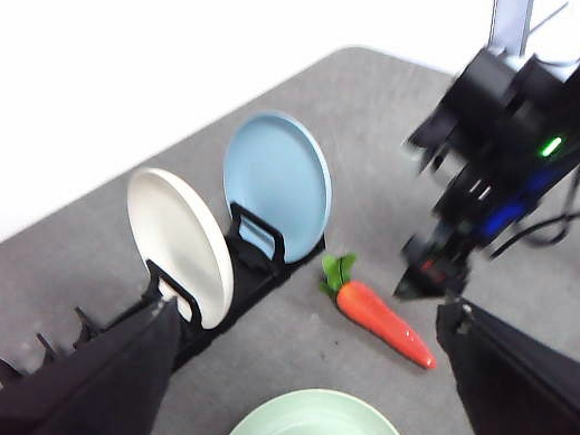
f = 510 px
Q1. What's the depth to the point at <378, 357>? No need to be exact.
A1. 60 centimetres.

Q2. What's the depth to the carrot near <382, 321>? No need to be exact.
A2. 61 centimetres.

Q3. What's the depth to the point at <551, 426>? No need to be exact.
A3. 8 centimetres.

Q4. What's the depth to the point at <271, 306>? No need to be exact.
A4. 67 centimetres.

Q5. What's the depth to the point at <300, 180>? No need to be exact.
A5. 68 centimetres.

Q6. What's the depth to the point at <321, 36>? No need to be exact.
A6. 113 centimetres.

